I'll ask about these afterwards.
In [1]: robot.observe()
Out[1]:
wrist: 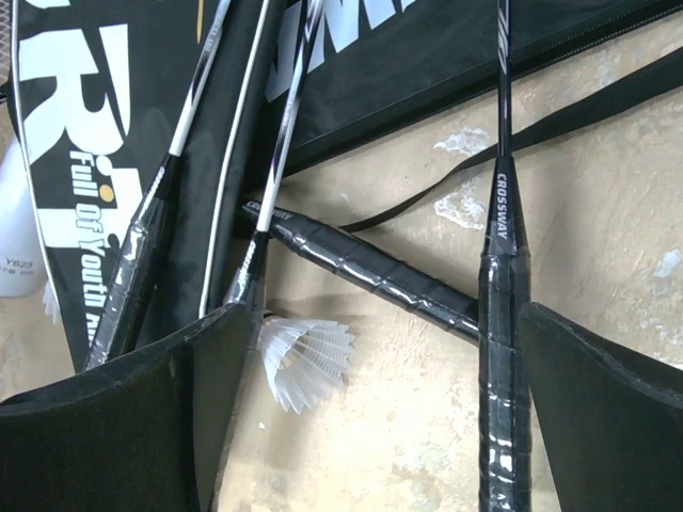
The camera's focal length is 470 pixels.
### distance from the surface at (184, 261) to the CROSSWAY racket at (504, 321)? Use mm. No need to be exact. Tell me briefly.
About 207 mm apart.

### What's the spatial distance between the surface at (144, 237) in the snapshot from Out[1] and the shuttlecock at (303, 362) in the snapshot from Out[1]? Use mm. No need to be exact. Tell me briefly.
Looks like 125 mm.

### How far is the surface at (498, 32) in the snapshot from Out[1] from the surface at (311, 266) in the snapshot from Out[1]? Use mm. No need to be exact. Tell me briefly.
The distance is about 186 mm.

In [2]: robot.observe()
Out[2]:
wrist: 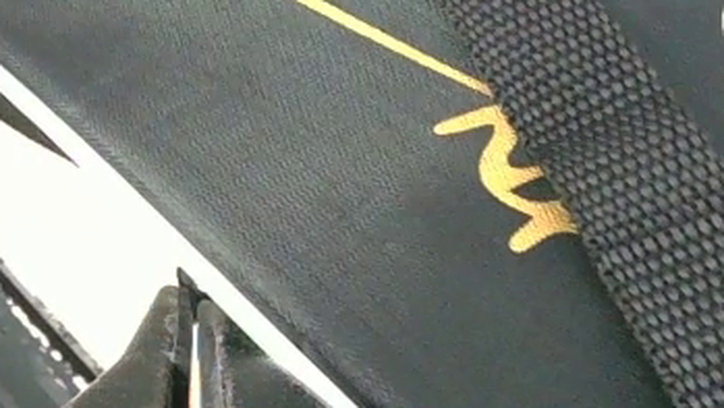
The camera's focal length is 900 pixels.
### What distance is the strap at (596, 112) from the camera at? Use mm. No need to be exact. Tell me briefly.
138 mm, roughly.

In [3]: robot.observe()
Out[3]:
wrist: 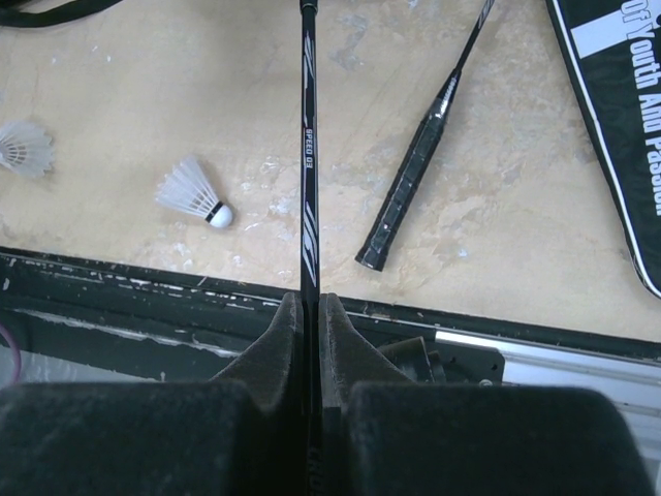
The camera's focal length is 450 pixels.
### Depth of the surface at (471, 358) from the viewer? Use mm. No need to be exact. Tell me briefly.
Roughly 449 mm from the viewpoint.

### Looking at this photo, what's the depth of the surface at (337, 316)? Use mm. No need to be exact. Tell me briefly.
119 mm or so.

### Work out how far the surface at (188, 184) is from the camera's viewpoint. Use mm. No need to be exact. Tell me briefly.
Depth: 446 mm.

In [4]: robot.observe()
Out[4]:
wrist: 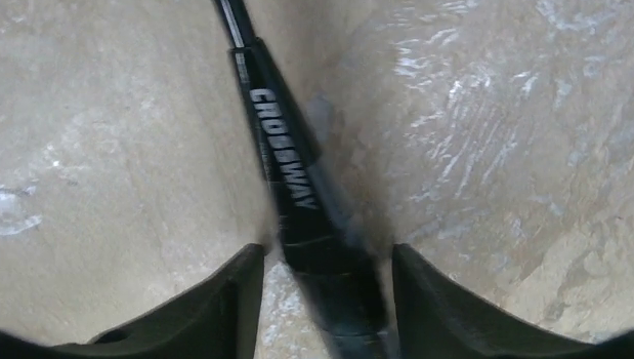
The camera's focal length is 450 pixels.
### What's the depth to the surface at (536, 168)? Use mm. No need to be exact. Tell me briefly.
I'd say 142 mm.

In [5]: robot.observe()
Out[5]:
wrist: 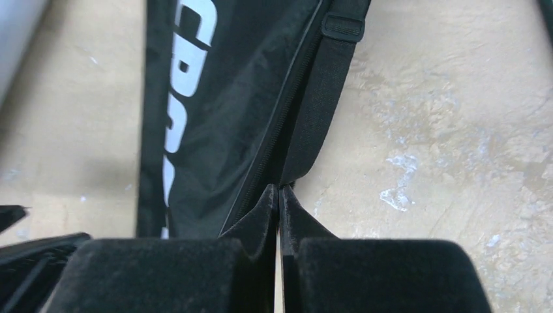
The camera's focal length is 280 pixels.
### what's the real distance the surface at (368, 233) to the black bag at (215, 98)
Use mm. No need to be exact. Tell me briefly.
They're about 207 mm apart.

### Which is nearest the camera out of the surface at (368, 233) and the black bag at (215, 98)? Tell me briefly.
Should be the black bag at (215, 98).

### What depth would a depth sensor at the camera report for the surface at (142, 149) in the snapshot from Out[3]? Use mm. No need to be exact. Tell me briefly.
Close to 500 mm.

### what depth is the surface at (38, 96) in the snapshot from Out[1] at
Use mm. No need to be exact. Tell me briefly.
I'd say 336 mm.

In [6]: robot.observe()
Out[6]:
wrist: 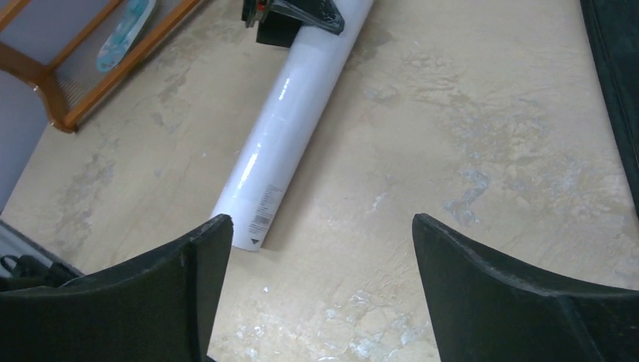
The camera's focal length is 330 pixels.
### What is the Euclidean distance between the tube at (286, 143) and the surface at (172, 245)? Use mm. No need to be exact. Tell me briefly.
Roughly 262 mm in a straight line.

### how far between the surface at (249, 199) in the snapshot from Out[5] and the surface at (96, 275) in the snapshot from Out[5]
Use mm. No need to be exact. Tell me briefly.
Roughly 161 mm.

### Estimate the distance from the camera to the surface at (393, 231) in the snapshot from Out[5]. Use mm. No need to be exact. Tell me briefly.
298 mm from the camera.

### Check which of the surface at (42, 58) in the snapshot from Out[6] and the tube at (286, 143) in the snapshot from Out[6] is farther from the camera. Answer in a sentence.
The surface at (42, 58) in the snapshot from Out[6] is the more distant one.

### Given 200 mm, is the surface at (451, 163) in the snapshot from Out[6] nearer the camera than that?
no

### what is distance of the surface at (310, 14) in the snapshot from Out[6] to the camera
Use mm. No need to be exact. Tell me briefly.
About 328 mm from the camera.

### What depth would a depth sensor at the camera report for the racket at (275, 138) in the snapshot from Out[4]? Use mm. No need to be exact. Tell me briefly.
I'd say 123 mm.

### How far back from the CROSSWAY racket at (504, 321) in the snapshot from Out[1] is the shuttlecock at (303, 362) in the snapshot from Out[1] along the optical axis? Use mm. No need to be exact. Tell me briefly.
It's 74 mm farther away.

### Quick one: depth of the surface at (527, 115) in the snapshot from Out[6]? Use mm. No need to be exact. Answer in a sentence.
The camera is 325 mm from the surface at (527, 115) in the snapshot from Out[6].

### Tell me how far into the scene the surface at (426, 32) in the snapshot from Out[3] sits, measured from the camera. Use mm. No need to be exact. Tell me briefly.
Around 450 mm.

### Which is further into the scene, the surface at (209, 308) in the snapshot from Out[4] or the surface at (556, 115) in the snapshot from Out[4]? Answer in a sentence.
The surface at (556, 115) in the snapshot from Out[4] sits farther back.

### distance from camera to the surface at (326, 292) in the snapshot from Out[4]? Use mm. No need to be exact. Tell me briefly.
Somewhere near 143 mm.

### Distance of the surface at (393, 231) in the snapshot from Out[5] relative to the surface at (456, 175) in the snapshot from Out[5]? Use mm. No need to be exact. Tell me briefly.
Estimated: 88 mm.

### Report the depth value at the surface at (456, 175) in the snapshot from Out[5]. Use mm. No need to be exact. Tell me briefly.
Estimated at 291 mm.

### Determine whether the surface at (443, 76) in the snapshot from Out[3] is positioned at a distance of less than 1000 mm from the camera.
yes

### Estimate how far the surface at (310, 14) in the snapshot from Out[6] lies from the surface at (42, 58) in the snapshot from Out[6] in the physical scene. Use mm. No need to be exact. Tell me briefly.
About 604 mm apart.

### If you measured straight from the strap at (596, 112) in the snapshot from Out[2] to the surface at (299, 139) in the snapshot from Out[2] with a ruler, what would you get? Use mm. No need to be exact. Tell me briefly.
That's roughly 43 mm.

